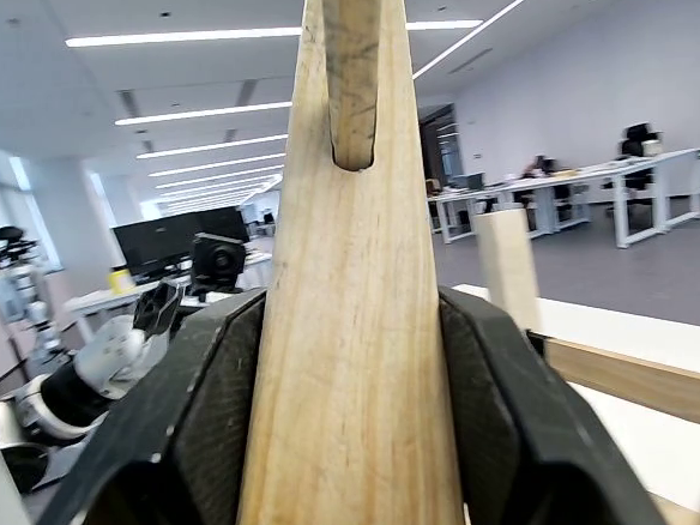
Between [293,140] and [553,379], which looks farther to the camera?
[293,140]

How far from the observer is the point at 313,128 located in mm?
96

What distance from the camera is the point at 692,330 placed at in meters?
0.475

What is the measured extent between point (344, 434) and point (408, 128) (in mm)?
75

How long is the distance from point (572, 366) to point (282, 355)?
0.227 m

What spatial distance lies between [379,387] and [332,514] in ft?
0.076

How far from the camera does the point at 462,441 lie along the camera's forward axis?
7.1cm

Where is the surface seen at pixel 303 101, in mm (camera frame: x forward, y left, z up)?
(102, 13, 44)

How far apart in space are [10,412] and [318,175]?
43.1cm

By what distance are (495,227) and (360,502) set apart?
0.849 feet

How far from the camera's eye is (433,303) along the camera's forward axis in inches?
3.19

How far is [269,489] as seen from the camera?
6.5cm

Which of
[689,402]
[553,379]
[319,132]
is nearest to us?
[553,379]

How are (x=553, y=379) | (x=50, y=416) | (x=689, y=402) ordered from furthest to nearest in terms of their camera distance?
(x=50, y=416) > (x=689, y=402) > (x=553, y=379)

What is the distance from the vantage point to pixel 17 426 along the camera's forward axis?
0.333 m

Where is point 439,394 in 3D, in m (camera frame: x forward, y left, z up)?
(0.074, -0.018, -0.027)

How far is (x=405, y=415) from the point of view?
70mm

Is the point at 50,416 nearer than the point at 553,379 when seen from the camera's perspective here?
No

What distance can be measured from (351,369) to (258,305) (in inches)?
1.04

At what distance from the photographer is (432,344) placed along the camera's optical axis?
0.077 meters

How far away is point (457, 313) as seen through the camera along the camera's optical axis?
7.6cm

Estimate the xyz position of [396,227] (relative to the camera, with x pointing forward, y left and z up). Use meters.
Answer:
(0.085, -0.011, 0.008)

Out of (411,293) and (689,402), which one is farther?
(689,402)
